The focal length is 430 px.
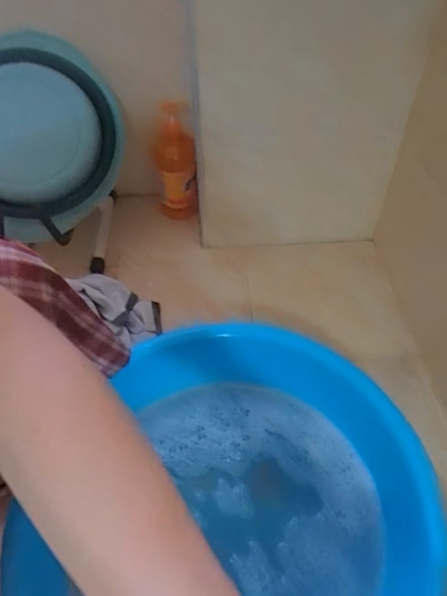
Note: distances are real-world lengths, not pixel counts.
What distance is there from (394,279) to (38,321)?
3.081 ft

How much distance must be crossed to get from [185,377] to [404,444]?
330mm

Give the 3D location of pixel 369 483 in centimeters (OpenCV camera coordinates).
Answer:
(20.2, 25.7, 60.2)

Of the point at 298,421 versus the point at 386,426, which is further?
the point at 298,421

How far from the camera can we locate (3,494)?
65.9cm

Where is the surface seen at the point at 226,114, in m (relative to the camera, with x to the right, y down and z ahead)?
(0.005, -0.351, 0.834)

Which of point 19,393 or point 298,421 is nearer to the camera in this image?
point 19,393

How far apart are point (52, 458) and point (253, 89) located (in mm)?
695

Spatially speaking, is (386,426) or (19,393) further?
(386,426)

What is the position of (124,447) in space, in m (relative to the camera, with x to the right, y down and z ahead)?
(-0.052, 0.077, 0.226)

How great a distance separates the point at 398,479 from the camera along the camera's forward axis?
1.919 ft

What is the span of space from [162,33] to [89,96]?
0.190 meters

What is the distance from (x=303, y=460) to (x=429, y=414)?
27.7cm

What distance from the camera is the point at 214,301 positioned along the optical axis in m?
0.976

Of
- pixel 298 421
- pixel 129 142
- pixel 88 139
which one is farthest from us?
pixel 129 142

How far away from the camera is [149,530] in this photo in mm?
209

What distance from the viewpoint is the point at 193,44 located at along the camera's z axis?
0.785 meters

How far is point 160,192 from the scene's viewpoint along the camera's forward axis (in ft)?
3.616

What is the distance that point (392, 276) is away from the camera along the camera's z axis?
1.034 m

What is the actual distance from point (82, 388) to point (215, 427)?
1.553ft

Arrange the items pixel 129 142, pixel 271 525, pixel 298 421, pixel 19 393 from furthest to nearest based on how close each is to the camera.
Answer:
1. pixel 129 142
2. pixel 298 421
3. pixel 271 525
4. pixel 19 393

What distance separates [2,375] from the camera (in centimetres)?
21.5

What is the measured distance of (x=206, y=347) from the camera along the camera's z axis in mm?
691
